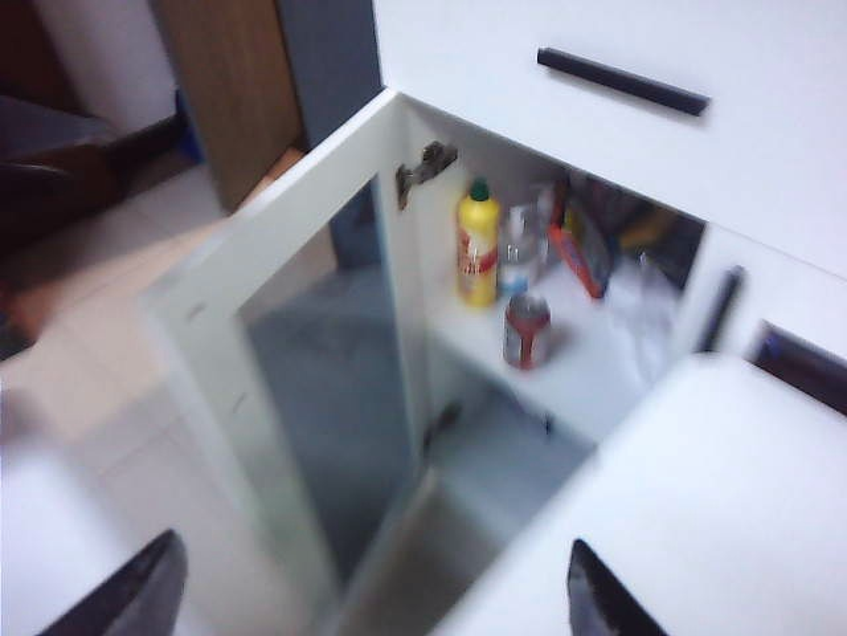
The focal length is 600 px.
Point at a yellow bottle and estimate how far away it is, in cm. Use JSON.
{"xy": [478, 217], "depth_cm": 87.3}
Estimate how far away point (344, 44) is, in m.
1.31
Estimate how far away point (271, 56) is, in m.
2.00
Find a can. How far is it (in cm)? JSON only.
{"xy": [527, 312], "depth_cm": 84.7}
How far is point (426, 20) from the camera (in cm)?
60.3
